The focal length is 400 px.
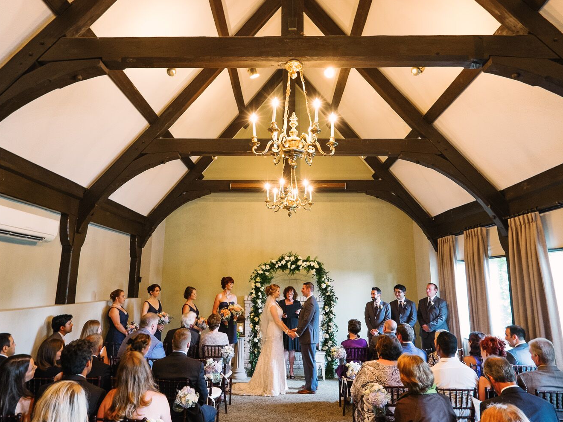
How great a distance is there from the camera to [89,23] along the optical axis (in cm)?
354

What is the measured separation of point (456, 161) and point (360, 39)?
3.24 metres

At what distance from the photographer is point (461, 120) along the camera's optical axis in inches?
210

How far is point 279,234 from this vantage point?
31.0ft

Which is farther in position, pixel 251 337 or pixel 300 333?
pixel 251 337

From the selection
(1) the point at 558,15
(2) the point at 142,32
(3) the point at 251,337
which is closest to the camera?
(1) the point at 558,15

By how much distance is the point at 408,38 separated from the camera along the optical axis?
3.43 m

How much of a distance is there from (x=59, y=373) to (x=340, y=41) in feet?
12.3

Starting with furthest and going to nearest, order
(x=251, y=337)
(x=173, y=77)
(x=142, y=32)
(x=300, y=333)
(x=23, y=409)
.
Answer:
(x=251, y=337)
(x=300, y=333)
(x=173, y=77)
(x=142, y=32)
(x=23, y=409)

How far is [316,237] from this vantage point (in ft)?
30.8

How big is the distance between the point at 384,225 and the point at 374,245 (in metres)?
0.52

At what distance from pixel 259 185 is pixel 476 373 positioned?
5.86m

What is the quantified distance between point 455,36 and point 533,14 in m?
0.71

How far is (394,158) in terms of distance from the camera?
804cm

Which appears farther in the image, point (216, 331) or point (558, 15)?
point (216, 331)

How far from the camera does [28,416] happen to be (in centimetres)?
247

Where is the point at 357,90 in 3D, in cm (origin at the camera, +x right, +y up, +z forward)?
(127, 202, 678)

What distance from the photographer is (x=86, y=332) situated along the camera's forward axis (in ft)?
16.6

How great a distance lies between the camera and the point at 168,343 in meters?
5.66

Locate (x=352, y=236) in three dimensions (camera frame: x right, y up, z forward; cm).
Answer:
(166, -60, 944)

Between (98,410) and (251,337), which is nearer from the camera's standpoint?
(98,410)

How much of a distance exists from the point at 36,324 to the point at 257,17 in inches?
211

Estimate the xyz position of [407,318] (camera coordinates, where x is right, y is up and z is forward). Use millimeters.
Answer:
(2230, -1919, 7209)
